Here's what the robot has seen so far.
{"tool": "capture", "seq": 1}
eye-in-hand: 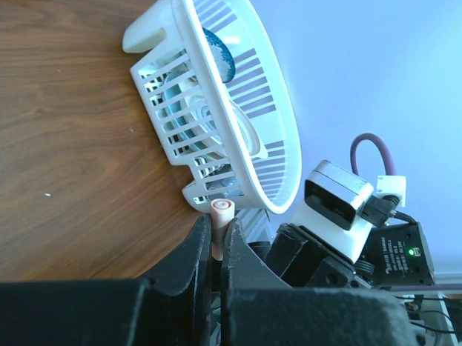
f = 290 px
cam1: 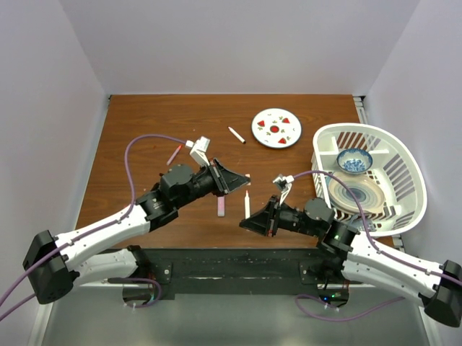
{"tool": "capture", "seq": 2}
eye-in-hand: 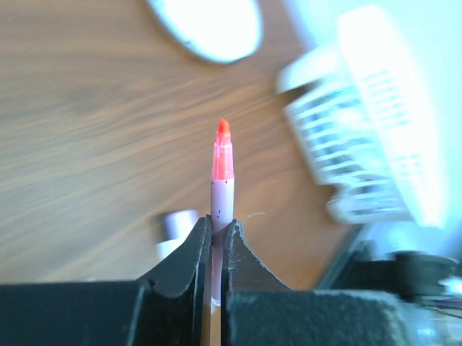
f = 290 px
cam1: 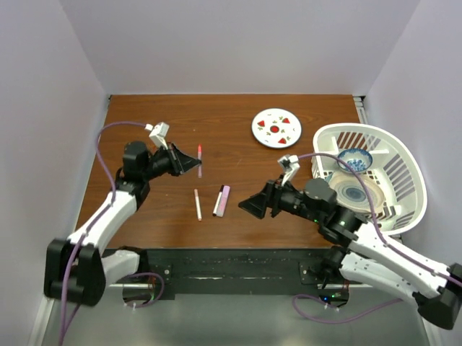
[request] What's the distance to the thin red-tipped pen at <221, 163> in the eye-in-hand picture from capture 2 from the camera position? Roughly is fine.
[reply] The depth is 13 cm.
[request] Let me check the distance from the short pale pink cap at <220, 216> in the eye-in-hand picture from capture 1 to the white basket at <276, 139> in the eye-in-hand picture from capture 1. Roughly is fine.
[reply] The distance is about 56 cm.
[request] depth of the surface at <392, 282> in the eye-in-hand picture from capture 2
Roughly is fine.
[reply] That's 50 cm.
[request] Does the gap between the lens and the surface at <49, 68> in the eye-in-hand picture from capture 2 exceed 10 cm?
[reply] Yes.
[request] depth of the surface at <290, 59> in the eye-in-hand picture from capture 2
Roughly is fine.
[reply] The depth is 64 cm.
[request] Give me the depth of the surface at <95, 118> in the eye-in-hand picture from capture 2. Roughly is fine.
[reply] That's 30 cm.
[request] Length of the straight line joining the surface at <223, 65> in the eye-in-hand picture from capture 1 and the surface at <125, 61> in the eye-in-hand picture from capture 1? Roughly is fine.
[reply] 19 cm or so.
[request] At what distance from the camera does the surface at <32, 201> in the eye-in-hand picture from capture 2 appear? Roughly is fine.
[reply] Roughly 24 cm from the viewpoint.
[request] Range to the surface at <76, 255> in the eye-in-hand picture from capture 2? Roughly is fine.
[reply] The depth is 26 cm.
